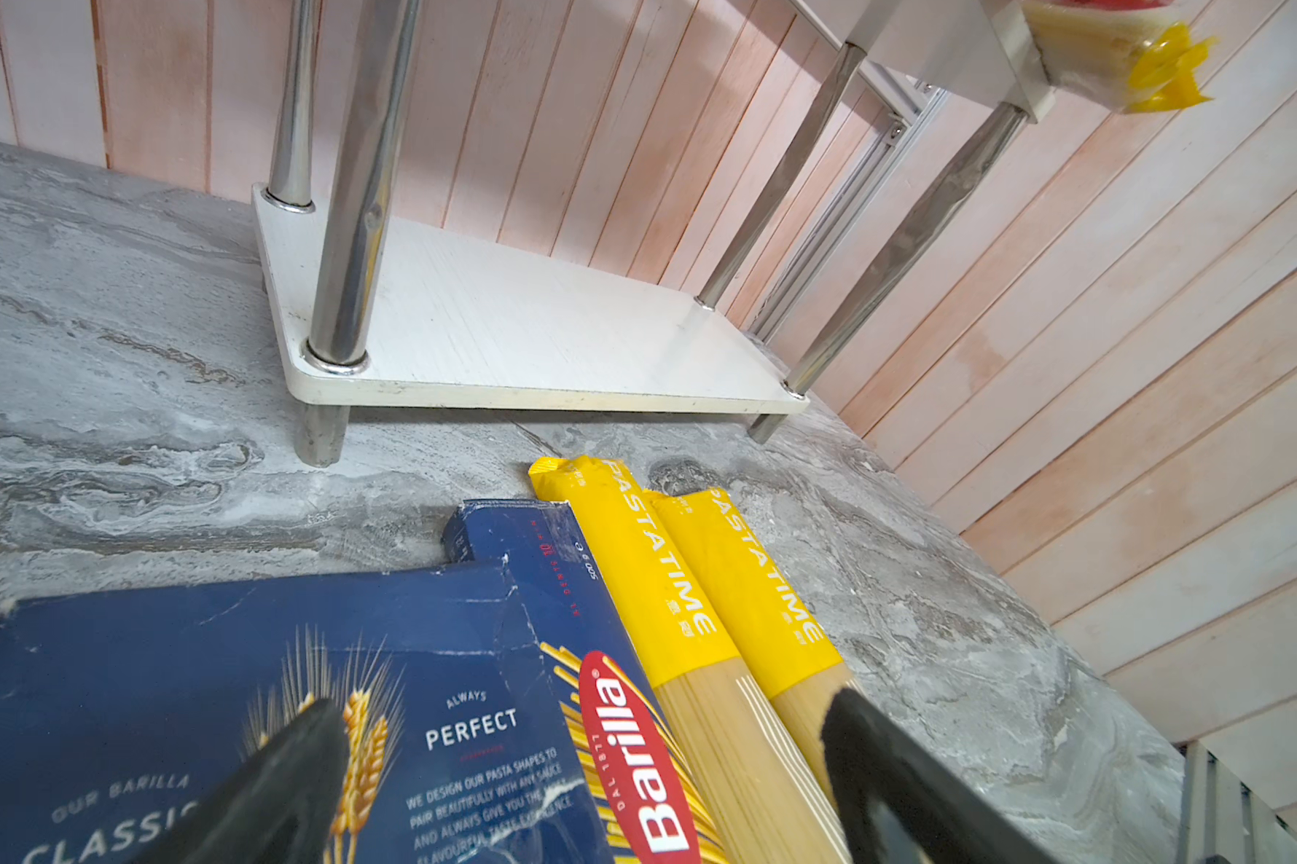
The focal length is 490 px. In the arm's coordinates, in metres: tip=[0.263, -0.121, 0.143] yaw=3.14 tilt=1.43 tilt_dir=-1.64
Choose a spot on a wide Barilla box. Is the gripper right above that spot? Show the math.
Wide Barilla box: at (128, 695)
Spot straight below the gripper: (483, 842)
Error right in the picture ≈ -0.092 m
Error up in the picture ≈ 0.017 m
Picture right, in the arm's axes = (cos(yaw), sin(yaw)) = (cos(3.14), sin(3.14)) = (-1.000, 0.002)
Picture up, in the arm's axes = (-sin(yaw), cos(yaw)) = (-0.002, -1.000)
Move = error right * picture right + error up * picture up = -0.092 * (-1.000, 0.002) + 0.017 * (-0.002, -1.000) = (0.092, -0.017) m
Target = tip + move = (0.263, -0.121) + (0.092, -0.017) = (0.355, -0.138) m
Length of the move = sqrt(0.092^2 + (-0.017)^2) = 0.094 m
Lined up (within 0.02 m)? 0.094 >= 0.02, so no
